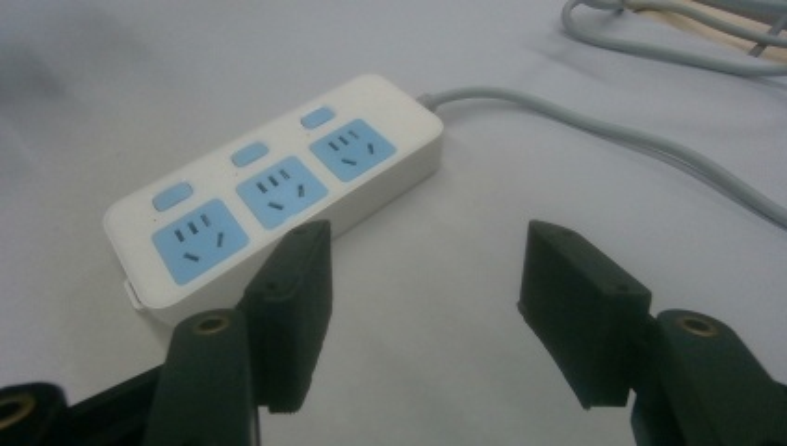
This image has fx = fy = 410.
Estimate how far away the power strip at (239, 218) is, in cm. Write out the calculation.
Actual size ≈ 16.7 cm
Edge pixels: (126, 278), (435, 115)
Size in pixels = √((435 - 126)² + (278 - 115)²) = 349 px
Depth = focal length × actual size / size in pixels = 410 × 16.7 / 349 = 19.6 cm
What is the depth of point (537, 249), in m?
0.092
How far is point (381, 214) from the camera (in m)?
0.219
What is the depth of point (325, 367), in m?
0.175
